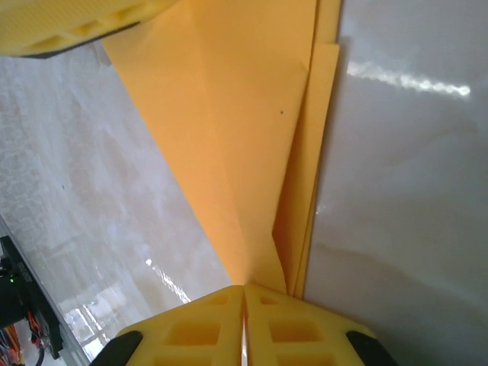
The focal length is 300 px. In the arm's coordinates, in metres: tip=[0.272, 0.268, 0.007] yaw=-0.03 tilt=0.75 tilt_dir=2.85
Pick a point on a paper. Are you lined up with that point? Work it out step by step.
Paper: at (217, 76)
Spot straight below the gripper: (247, 298)
Gap right in the picture ≈ -0.006 m
Gap up in the picture ≈ 0.066 m
Picture right, in the arm's axes = (cos(yaw), sin(yaw)) = (cos(-0.03), sin(-0.03)) = (1.000, -0.030)
Picture up, in the arm's axes = (-sin(yaw), cos(yaw)) = (0.030, 1.000)
Move = gap right × picture right + gap up × picture up = -0.006 × (1.000, -0.030) + 0.066 × (0.030, 1.000) = (-0.004, 0.066) m
Target = tip + move = (0.272, 0.268) + (-0.004, 0.066) = (0.268, 0.334) m
Distance to move = √((-0.004)² + 0.066²) = 0.066 m
Lined up (within 0.02 m)? 0.066 ≥ 0.02, so no
